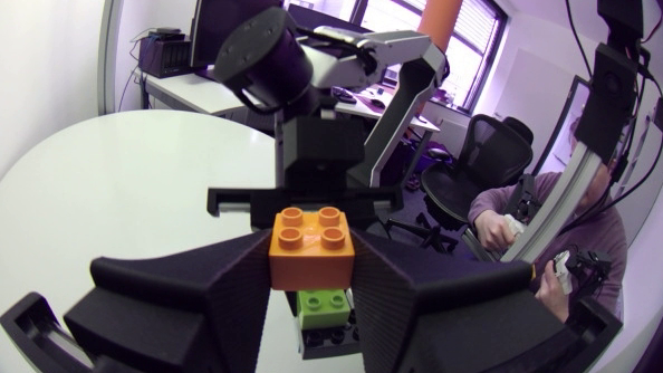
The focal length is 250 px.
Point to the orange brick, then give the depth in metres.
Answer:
(313, 245), 0.101 metres

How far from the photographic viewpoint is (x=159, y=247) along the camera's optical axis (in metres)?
0.365

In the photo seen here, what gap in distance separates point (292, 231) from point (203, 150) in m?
0.649

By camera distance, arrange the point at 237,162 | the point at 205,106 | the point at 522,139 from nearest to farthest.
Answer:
1. the point at 237,162
2. the point at 205,106
3. the point at 522,139

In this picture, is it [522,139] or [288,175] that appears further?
[522,139]

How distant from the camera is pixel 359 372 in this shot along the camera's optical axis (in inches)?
12.47

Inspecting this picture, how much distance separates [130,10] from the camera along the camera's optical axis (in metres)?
0.898

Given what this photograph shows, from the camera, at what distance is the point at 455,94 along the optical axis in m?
3.058

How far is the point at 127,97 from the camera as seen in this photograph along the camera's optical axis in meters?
1.215

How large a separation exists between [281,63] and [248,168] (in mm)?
539

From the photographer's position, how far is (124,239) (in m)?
0.338

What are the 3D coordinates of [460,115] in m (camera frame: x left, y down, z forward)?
(-1.814, -0.940, 3.110)

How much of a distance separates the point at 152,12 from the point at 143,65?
0.753 metres

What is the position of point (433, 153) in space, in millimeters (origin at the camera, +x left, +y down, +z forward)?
(-644, -196, 1495)

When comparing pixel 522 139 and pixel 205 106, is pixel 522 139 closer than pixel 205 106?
No

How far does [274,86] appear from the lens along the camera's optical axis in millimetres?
159

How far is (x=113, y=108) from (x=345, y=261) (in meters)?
0.986

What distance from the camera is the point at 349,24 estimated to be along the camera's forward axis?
5.058 ft
